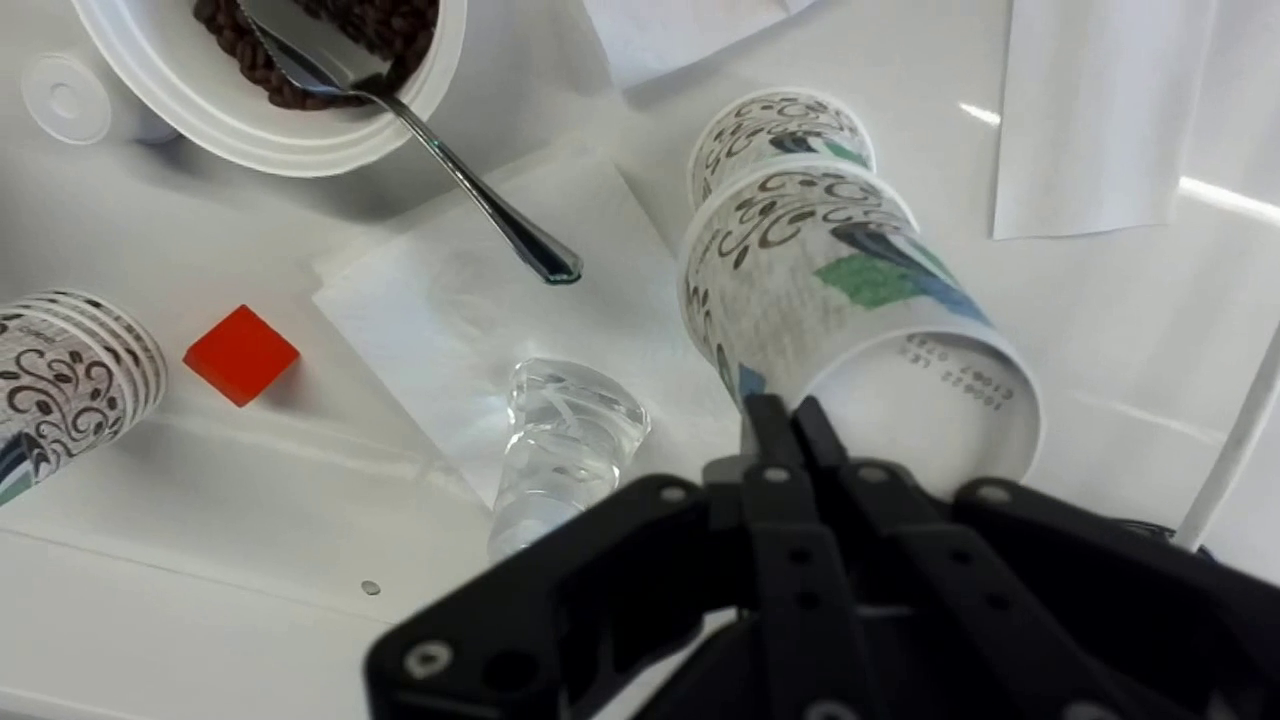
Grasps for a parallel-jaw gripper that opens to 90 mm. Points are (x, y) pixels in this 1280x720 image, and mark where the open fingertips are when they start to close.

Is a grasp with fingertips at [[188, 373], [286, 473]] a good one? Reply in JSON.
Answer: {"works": false, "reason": "misses"}

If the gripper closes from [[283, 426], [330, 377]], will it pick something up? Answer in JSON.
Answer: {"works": false, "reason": "misses"}

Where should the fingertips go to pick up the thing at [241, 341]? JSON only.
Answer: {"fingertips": [[185, 296], [288, 409]]}

